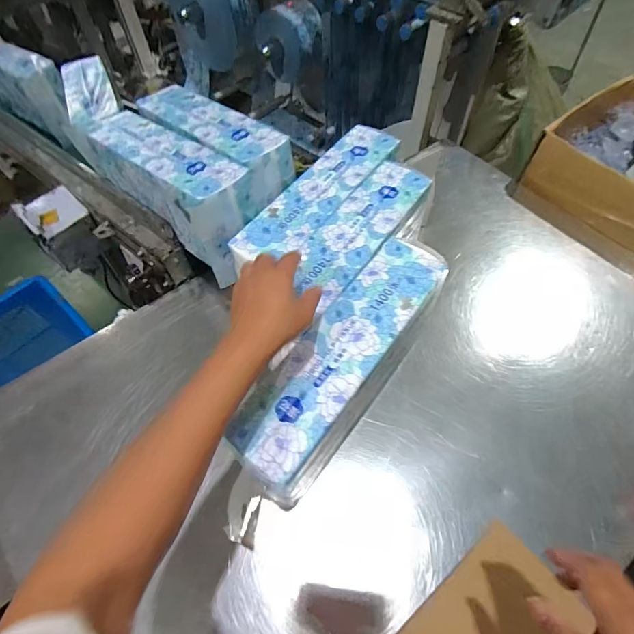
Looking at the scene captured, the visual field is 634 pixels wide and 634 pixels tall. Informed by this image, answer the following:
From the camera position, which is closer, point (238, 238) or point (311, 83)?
point (238, 238)

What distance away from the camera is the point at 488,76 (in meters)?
1.368

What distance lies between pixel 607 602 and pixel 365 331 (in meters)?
0.305

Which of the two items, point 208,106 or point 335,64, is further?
point 335,64

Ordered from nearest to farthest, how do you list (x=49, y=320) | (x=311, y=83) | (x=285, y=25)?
(x=49, y=320), (x=285, y=25), (x=311, y=83)

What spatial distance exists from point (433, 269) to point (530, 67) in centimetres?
120.9

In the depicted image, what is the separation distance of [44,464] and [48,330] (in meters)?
0.890

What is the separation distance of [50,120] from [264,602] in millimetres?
1081

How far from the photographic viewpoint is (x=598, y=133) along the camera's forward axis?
88.5 cm

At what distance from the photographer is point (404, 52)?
1195 mm

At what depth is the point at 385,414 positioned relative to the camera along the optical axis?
580 mm

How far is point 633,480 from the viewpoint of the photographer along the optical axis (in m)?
0.527

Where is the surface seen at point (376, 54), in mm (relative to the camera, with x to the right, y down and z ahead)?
(187, -828, 1268)

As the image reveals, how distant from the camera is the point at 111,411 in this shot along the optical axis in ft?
1.971

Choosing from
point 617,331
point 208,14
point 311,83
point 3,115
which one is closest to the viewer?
point 617,331

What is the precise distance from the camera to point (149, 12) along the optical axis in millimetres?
2052

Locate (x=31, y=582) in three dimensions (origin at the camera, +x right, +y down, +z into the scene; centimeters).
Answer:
(-16.4, 15.2, 23.0)

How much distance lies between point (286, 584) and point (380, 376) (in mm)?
275

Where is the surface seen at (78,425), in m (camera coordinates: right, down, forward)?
(-0.353, 0.161, 0.593)

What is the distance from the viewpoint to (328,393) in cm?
43.7

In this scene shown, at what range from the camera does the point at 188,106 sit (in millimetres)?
693

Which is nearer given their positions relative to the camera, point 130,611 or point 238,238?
point 130,611

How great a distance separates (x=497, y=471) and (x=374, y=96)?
125.9cm
